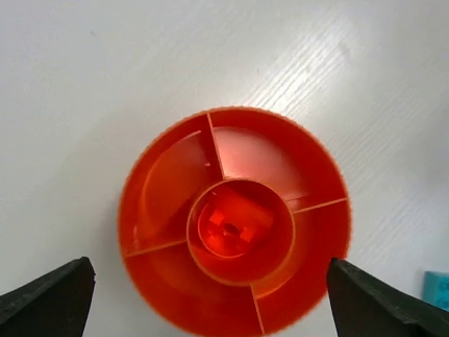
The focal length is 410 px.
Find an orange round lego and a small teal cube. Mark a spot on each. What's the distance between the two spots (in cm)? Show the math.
Orange round lego: at (235, 205), depth ≈ 27.9 cm
Small teal cube: at (444, 289), depth ≈ 34.8 cm
Offset across the image ≈ 19.4 cm
Depth offset = 34.8 - 27.9 = 6.9 cm
Straight-line distance = √(offset across the image² + depth offset²) = √(19.4² + 6.9²) = 20.6 cm
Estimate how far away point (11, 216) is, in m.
0.336
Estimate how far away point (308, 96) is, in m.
0.345
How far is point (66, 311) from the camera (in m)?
0.125
